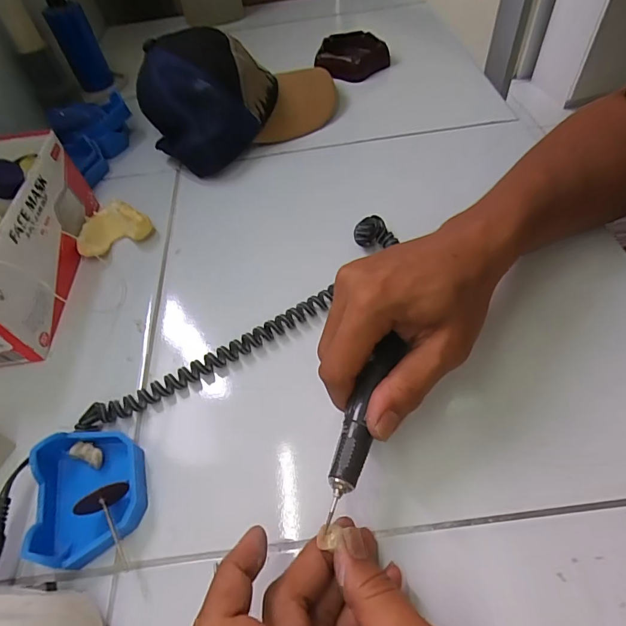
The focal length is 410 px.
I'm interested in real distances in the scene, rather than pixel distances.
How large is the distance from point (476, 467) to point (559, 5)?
8.257 feet

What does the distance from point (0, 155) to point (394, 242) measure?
0.388 metres

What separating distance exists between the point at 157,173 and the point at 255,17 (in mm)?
475

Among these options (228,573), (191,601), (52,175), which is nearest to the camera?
(228,573)

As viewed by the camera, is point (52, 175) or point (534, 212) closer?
point (534, 212)

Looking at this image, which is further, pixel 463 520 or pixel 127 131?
pixel 127 131

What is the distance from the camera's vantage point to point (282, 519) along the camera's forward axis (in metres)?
0.250

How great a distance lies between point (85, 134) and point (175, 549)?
45.9 centimetres

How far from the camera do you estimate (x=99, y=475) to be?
0.270m

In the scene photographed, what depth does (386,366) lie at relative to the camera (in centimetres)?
25.7

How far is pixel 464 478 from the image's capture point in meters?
0.252

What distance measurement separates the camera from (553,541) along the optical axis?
0.757 ft

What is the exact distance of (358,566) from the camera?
197 mm

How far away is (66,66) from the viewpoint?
1.859 feet

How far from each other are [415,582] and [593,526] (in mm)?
107

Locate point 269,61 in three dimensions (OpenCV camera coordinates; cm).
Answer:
(-9.1, -51.8, 84.2)

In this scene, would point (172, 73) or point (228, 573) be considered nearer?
point (228, 573)

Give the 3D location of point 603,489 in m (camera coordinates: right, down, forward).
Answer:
(0.172, 0.105, 0.243)

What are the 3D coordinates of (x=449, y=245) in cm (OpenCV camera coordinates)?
(8.5, -4.2, 25.5)

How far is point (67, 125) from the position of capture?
1.579 feet

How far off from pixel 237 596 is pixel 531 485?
18.2 cm

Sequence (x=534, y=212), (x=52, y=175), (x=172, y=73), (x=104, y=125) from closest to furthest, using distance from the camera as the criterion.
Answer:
(x=534, y=212)
(x=52, y=175)
(x=172, y=73)
(x=104, y=125)

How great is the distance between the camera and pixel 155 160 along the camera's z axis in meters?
0.493
